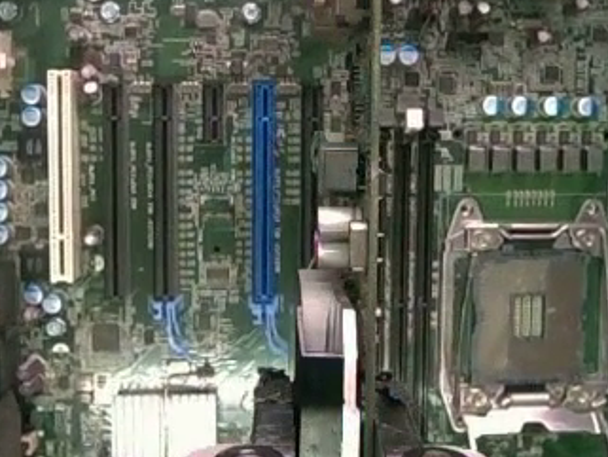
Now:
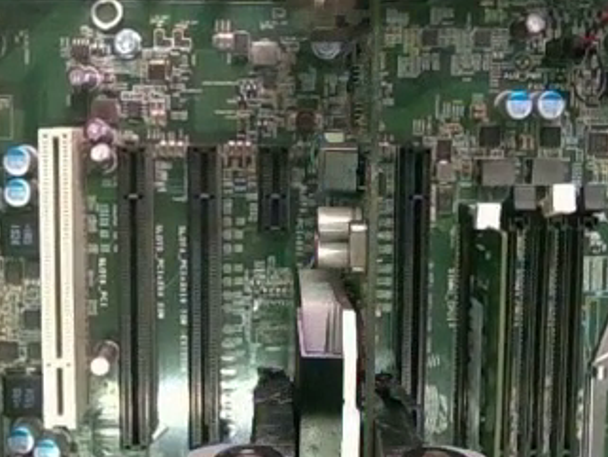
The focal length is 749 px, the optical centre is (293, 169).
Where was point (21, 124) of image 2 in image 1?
[33, 68]
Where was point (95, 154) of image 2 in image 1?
[87, 88]
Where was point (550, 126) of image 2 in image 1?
[411, 71]
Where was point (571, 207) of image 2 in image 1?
[420, 125]
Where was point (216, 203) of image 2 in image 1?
[173, 125]
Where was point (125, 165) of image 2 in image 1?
[108, 97]
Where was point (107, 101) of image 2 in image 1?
[94, 53]
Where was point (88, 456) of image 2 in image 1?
[81, 313]
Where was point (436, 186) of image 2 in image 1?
[330, 114]
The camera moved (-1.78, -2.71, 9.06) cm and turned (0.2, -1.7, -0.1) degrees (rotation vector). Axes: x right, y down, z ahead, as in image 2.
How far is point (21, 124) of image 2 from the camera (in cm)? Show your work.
Match in image 1: (33, 68)
Lens distortion: small
With the camera's turn undone = (33, 68) rotated by (-0.2, 1.7, 0.1) degrees = (58, 71)
Shift in y = 71 - 124 = -53 px
Pixels from centre = 71 - 169 = -98 px
Depth = (focal length × move down - pixels from centre × move ahead) / shift = (749 × (-2.71) - (-98) × 9.06) / (-53) = (-2029.79 - (-887.88)) / (-53) = -1141.91 / (-53) = 21.5 cm
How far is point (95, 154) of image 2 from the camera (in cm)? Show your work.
Match in image 1: (87, 88)
Lens distortion: small
With the camera's turn undone = (87, 88) rotated by (-0.2, 1.7, 0.1) degrees = (111, 91)
Shift in y = 91 - 154 = -63 px
Pixels from centre = 91 - 169 = -78 px
Depth = (focal length × move down - pixels from centre × move ahead) / shift = (749 × (-2.71) - (-78) × 9.06) / (-63) = (-2029.79 - (-706.68)) / (-63) = -1323.11 / (-63) = 21.0 cm
